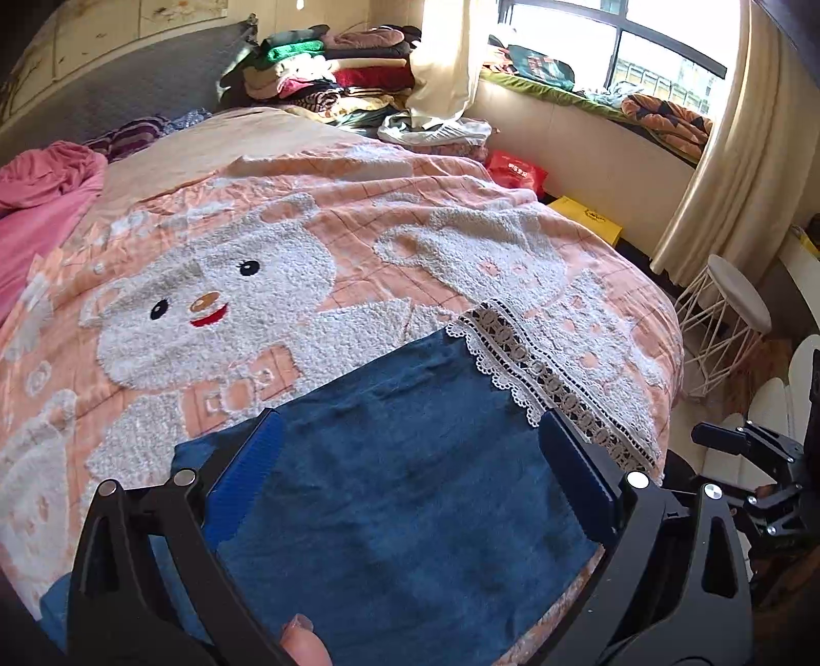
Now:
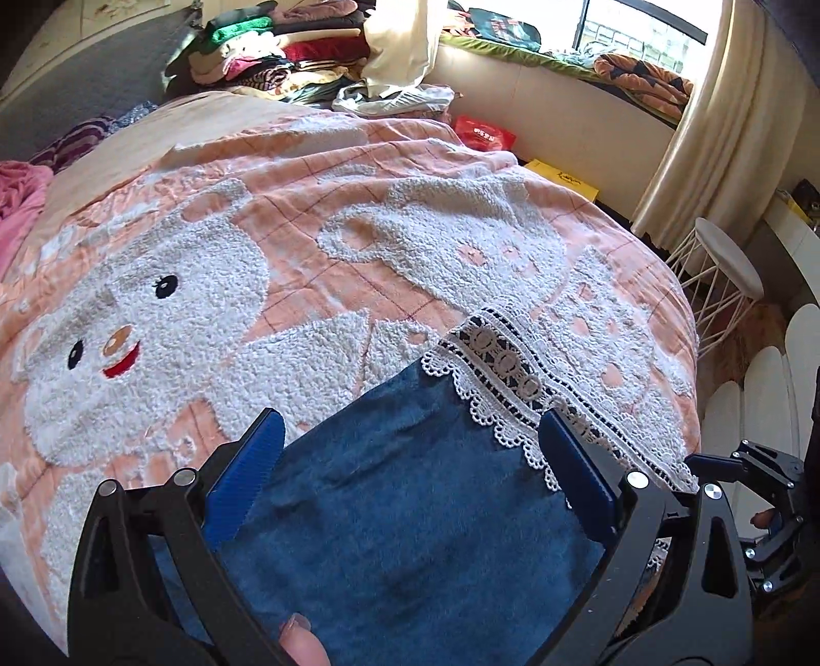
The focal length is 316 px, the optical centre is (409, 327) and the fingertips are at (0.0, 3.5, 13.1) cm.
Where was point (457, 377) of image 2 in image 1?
[469, 339]
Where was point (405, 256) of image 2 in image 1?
[439, 265]
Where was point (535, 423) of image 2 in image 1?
[521, 378]
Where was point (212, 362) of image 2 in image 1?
[291, 322]
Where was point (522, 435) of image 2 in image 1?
[511, 383]
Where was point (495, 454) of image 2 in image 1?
[492, 393]
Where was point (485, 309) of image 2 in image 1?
[491, 299]
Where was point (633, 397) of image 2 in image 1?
[605, 377]
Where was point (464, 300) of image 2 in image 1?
[479, 297]
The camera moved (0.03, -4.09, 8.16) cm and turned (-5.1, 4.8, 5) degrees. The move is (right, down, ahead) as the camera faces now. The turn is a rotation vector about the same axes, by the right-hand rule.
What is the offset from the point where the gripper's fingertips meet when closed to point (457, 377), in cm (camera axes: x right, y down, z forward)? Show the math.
Match in image 1: (469, 339)
Lens distortion: small
Corrected for the turn = (469, 339) rotated by (5.1, -4.8, -5) degrees = (442, 307)
Disparity in y = 307 - 377 = -70 px
Pixels from centre = 307 - 327 = -20 px
Depth = (focal length * move down - pixels from centre * move ahead) / disparity = (316 * (-4.09) - (-20) * 8.16) / (-70) = (-1292.44 - (-163.2)) / (-70) = -1129.24 / (-70) = 16.1 cm
Right of the camera = (x - centre x) * depth / focal length = (457 - 409) * 16.1 / 316 = 2.4 cm
Down from the camera = (y - centre y) * depth / focal length = (377 - 327) * 16.1 / 316 = 2.5 cm
From the fingertips = (right, down, depth) - fingertips = (2.4, 2.5, 16.1) - (0.0, 3.5, 13.1) = (2.4, -1.0, 3.0) cm
Is that point where the fingertips would close? no
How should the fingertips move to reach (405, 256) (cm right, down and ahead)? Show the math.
Match in image 1: (439, 265)
Lens distortion: small
Corrected for the turn = (439, 265) rotated by (5.1, -4.8, -5) degrees = (406, 234)
Disparity in y = 234 - 256 = -22 px
Pixels from centre = 234 - 327 = -93 px
Depth = (focal length * move down - pixels from centre * move ahead) / disparity = (316 * (-4.09) - (-93) * 8.16) / (-22) = (-1292.44 - (-758.88)) / (-22) = -533.56 / (-22) = 24.3 cm
Right of the camera = (x - centre x) * depth / focal length = (405 - 409) * 24.3 / 316 = -0.3 cm
Down from the camera = (y - centre y) * depth / focal length = (256 - 327) * 24.3 / 316 = -5.5 cm
From the fingertips = (right, down, depth) - fingertips = (-0.3, -5.5, 24.3) - (0.0, 3.5, 13.1) = (-0.3, -9.0, 11.2) cm
Is that point where the fingertips would close? no
